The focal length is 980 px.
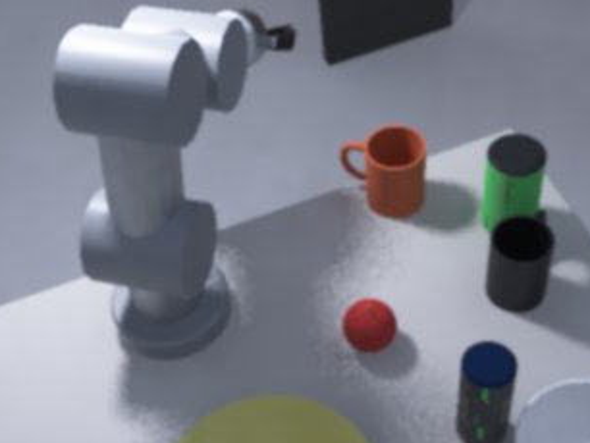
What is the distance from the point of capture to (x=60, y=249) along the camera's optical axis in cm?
218.5

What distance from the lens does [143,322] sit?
3.616 feet

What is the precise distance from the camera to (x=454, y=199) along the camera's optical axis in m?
1.221

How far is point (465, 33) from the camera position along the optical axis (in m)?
2.519

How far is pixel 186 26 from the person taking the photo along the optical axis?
105.8cm

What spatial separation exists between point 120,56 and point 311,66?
162.5 centimetres

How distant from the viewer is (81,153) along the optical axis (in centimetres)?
237.2

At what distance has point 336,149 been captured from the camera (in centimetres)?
230.2

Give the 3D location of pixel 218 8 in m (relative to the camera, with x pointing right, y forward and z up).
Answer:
(-0.206, 2.677, 0.576)

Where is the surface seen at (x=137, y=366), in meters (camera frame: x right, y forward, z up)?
(-0.178, 1.107, -0.165)

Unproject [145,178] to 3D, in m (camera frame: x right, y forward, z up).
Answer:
(-0.146, 0.960, 0.042)

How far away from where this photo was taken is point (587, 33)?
2477 millimetres

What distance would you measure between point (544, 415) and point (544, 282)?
159mm

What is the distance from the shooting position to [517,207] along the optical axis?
3.672ft
